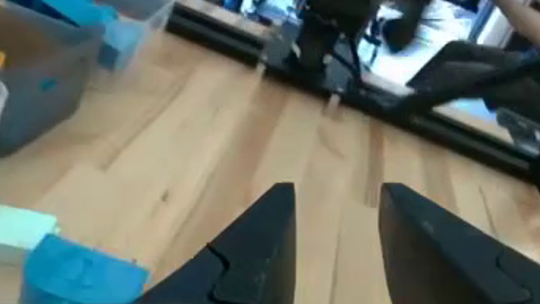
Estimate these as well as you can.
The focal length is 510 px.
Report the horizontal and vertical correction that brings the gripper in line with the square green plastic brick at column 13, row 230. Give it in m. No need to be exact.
Left: 0.18m; down: 0.11m.

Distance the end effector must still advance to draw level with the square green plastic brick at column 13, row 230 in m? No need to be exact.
Approximately 0.17m.

